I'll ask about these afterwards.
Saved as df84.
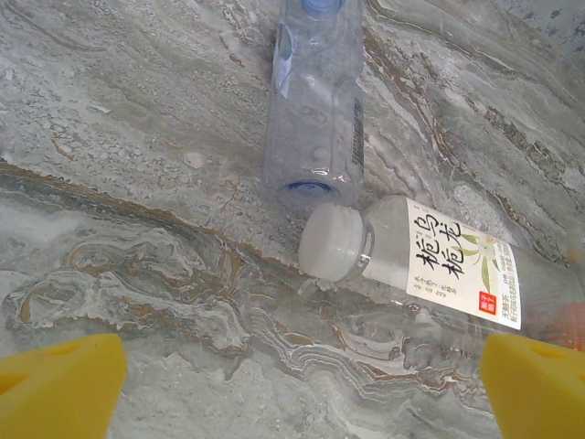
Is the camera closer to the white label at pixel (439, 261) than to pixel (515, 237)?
yes
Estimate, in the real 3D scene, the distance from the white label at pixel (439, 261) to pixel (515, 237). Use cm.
Roughly 16.5 cm in a straight line.
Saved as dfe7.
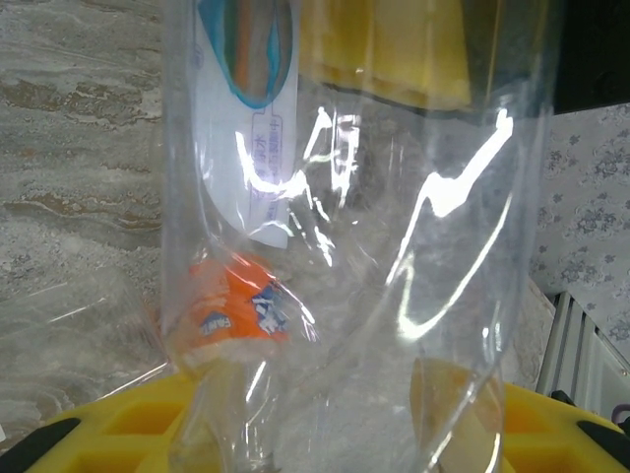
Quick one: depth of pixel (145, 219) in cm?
It's 28.0 cm away.
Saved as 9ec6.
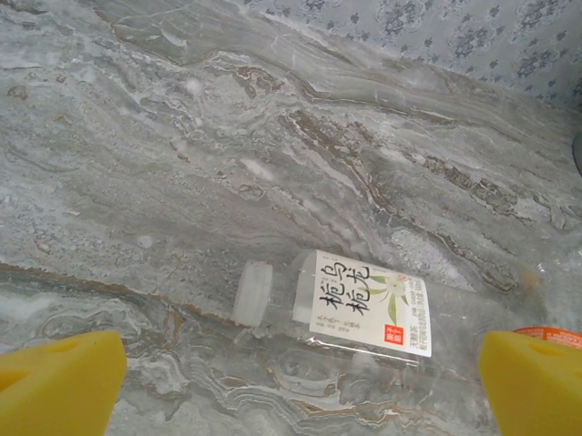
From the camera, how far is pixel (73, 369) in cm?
It's roughly 7.6 cm from the lens.
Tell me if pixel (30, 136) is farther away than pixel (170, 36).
no
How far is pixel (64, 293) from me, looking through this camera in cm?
Looks like 22.3 cm.
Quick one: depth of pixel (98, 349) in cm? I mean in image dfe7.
About 22.4 cm from the camera.
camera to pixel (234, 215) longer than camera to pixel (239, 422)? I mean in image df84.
yes
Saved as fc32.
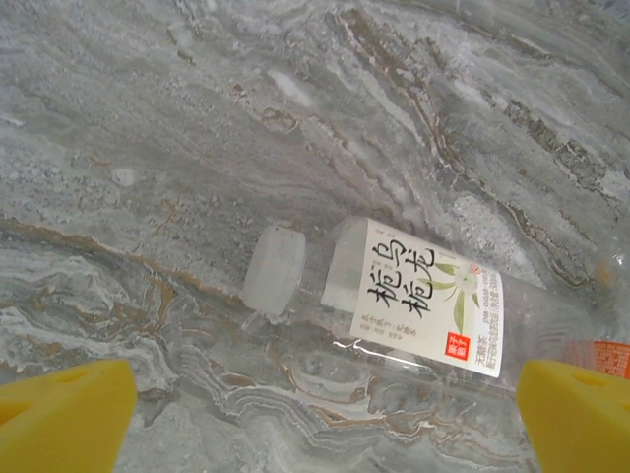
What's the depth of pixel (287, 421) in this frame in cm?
Pixel (287, 421) sits about 18.9 cm away.
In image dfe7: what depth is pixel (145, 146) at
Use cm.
It's roughly 31.1 cm from the lens.
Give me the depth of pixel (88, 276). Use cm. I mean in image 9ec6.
Depth: 23.3 cm.
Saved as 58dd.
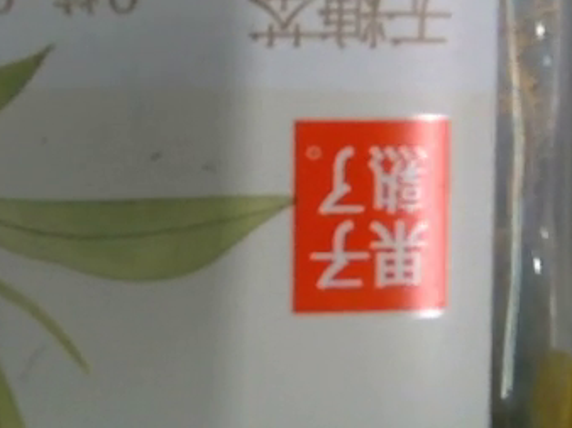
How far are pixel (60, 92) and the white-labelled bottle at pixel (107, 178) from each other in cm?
They're about 0.7 cm apart.
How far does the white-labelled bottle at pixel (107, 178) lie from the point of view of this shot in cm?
The camera is 4.9 cm from the white-labelled bottle at pixel (107, 178).
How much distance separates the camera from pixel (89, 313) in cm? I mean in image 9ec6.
Close to 22.2 cm.
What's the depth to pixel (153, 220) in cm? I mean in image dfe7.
Its depth is about 28.3 cm.
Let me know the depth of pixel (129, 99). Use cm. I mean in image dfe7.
32.7 cm, roughly.
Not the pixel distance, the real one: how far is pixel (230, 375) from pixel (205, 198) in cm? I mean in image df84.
It's about 9.2 cm.
